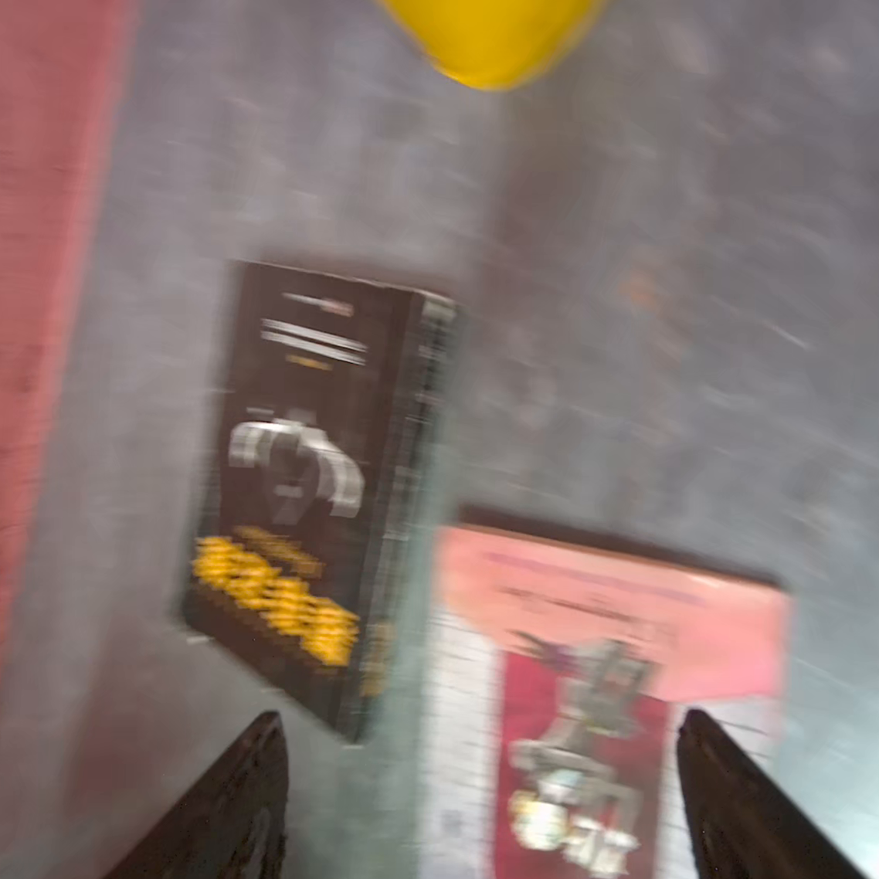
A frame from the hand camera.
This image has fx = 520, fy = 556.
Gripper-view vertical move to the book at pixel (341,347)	Up.
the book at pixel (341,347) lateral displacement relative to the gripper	Left by 6.9 cm.
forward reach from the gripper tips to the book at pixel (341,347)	19.4 cm.
